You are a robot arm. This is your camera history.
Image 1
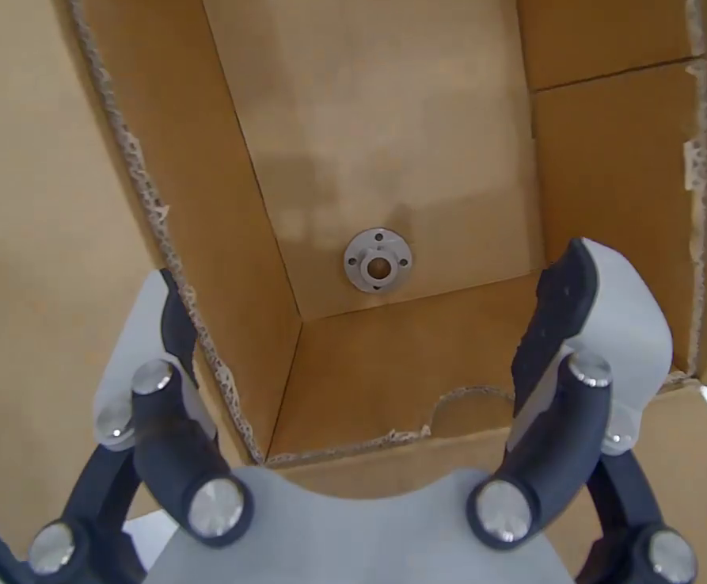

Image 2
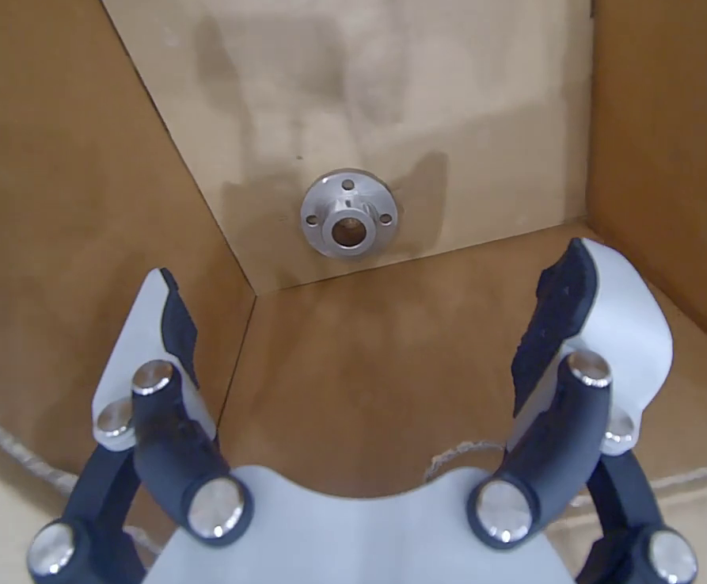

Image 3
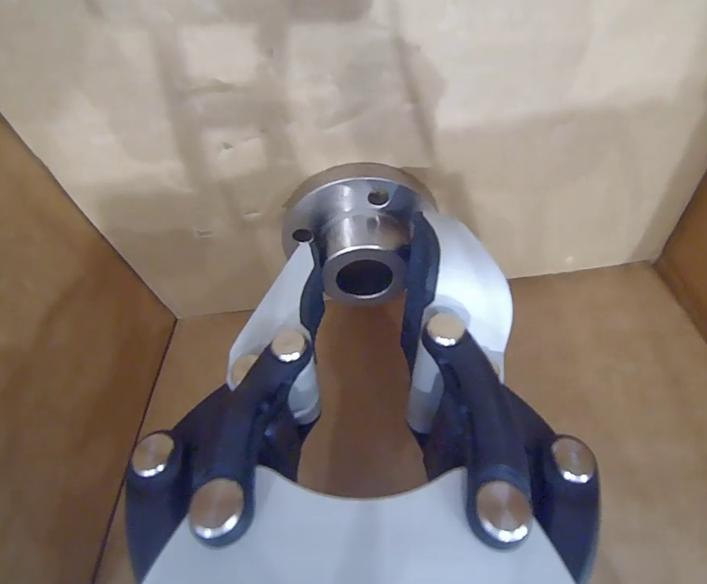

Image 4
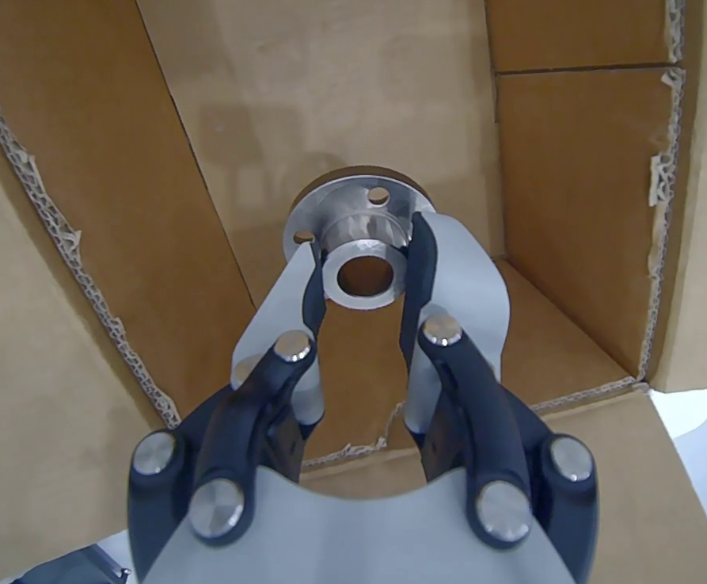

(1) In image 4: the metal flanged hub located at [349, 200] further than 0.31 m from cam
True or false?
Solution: False
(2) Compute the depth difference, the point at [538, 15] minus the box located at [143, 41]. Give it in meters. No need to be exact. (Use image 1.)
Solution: The range offset of the point at [538, 15] beyond the box located at [143, 41] is 0.05 m.
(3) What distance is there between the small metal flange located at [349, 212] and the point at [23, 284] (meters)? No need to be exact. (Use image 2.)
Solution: The distance from the small metal flange located at [349, 212] to the point at [23, 284] is 0.14 m.
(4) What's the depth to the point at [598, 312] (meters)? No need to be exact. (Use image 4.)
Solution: The point at [598, 312] is at a depth of 0.20 m.
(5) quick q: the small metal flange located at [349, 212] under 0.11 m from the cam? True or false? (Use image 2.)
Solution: False
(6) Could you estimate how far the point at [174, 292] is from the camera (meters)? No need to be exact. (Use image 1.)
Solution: The z-distance from the camera to the point at [174, 292] is 0.11 m.
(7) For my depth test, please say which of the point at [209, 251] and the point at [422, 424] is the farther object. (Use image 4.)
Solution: Of the pair the point at [209, 251] and the point at [422, 424], the one farther out is the point at [209, 251].
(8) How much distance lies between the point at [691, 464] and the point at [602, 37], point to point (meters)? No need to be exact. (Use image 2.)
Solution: The actual distance between the point at [691, 464] and the point at [602, 37] is close to 0.18 m.
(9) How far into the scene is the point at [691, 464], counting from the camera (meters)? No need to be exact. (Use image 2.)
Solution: The point at [691, 464] is at a depth of 0.11 m.
